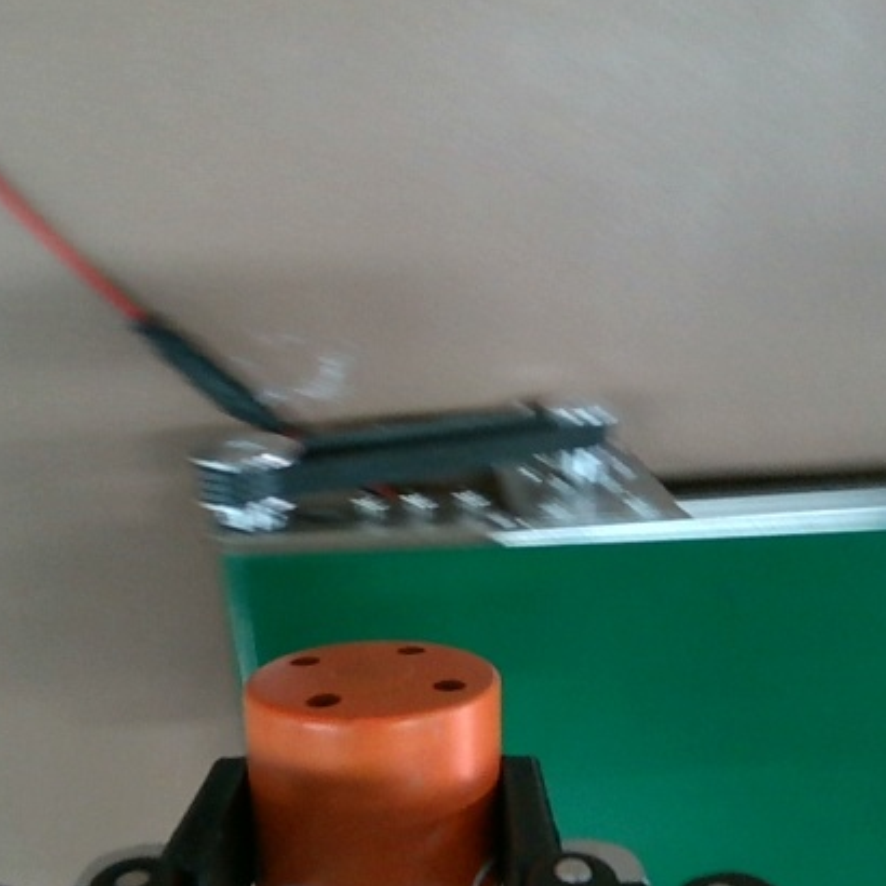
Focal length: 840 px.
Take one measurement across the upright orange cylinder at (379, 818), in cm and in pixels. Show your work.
Physical size ≈ 4.0 cm
Endpoints: (256, 822), (498, 815)
Apparent size = √((498 - 256)² + (822 - 815)²) = 242 px
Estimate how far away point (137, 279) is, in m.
0.273
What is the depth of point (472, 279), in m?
0.279
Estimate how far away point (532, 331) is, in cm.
28.6
